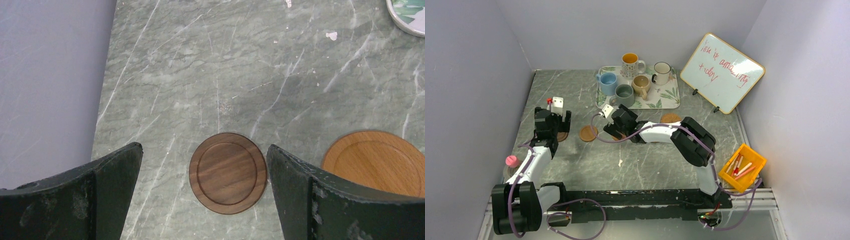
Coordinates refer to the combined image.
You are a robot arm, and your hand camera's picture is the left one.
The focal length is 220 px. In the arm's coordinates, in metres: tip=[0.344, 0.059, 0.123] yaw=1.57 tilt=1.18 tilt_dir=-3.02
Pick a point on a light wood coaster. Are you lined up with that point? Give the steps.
Light wood coaster: pixel (376, 162)
Where the gripper would land if lowered vertically: (232, 161)
Gap right in the picture ≈ 0.139 m
Gap up in the picture ≈ -0.004 m
Picture right, in the arm's axes = (cos(yaw), sin(yaw)) = (cos(1.57), sin(1.57)) = (0.001, 1.000)
Picture up, in the arm's axes = (-sin(yaw), cos(yaw)) = (-1.000, 0.001)
Move = gap right × picture right + gap up × picture up = 0.139 × (0.001, 1.000) + (-0.004) × (-1.000, 0.001) = (0.004, 0.139) m
New position = tip + move = (0.344, 0.059) + (0.004, 0.139) = (0.348, 0.198) m
Distance to move = √(0.004² + 0.139²) = 0.139 m
Lined up (within 0.02 m)? 0.139 ≥ 0.02, so no
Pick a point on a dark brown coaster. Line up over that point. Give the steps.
Dark brown coaster: pixel (228, 173)
Where the gripper would land if lowered vertically: (232, 161)
Gap right in the picture ≈ -0.005 m
Gap up in the picture ≈ -0.013 m
Picture right, in the arm's axes = (cos(yaw), sin(yaw)) = (cos(1.57), sin(1.57)) = (0.001, 1.000)
Picture up, in the arm's axes = (-sin(yaw), cos(yaw)) = (-1.000, 0.001)
Move = gap right × picture right + gap up × picture up = -0.005 × (0.001, 1.000) + (-0.013) × (-1.000, 0.001) = (0.013, -0.005) m
New position = tip + move = (0.344, 0.059) + (0.013, -0.005) = (0.357, 0.054) m
Distance to move = √(0.013² + (-0.005)²) = 0.014 m
Lined up already (within 0.02 m)? 0.014 < 0.02, so yes
